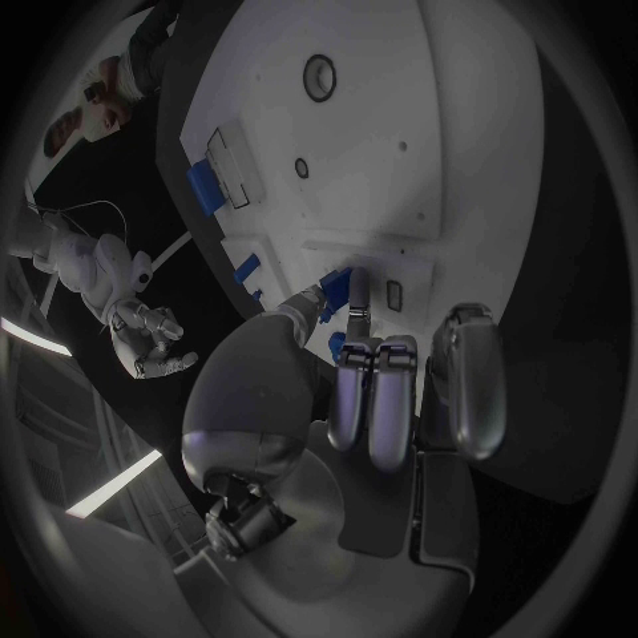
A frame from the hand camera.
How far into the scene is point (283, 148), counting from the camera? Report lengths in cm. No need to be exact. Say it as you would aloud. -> eleven centimetres
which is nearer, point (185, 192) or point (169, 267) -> point (185, 192)
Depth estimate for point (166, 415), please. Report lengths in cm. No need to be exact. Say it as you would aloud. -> ninety-two centimetres
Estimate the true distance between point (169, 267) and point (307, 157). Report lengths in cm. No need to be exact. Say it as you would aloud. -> one hundred forty-three centimetres
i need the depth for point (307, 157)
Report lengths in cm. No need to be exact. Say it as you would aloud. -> ten centimetres
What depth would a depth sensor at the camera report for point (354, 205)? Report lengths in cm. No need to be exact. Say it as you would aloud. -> eleven centimetres
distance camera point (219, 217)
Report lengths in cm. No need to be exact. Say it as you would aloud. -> twenty-six centimetres
